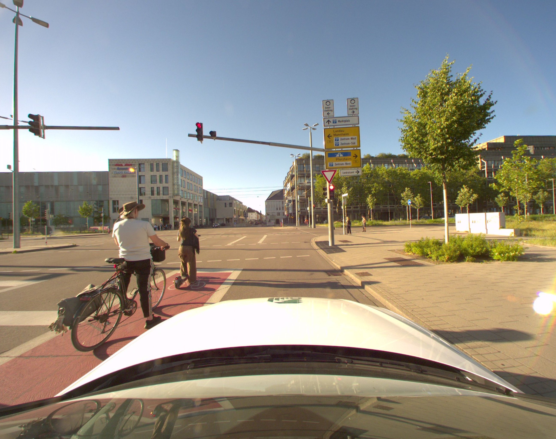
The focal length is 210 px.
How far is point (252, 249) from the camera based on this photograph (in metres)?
10.5

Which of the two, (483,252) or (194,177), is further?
(194,177)

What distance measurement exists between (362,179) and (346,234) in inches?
1850

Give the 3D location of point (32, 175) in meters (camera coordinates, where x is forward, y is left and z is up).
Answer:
(58.70, 70.25, 11.94)

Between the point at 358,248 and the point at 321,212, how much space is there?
58.4 m

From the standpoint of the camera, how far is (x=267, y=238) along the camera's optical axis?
1661cm

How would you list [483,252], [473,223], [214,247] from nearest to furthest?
[483,252] < [214,247] < [473,223]

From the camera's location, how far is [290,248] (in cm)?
1058

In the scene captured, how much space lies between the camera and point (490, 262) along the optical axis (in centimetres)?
577

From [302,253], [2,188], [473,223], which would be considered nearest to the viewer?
[302,253]

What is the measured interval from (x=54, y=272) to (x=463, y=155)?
44.1ft

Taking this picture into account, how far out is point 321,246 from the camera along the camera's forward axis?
11.1m

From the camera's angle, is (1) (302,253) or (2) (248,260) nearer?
(2) (248,260)

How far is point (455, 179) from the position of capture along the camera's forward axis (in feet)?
196

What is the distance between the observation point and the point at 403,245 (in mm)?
8229

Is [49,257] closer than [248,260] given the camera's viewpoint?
No

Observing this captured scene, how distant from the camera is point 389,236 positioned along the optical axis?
561 inches

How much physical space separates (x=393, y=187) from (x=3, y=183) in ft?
358

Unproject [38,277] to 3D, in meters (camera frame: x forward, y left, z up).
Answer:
(5.63, 6.59, -1.59)

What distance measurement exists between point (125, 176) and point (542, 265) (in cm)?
7713

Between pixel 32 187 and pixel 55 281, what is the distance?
8433cm

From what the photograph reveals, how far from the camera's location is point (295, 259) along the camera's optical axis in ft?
25.8

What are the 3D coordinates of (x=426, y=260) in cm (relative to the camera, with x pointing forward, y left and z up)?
(660, -457, -131)
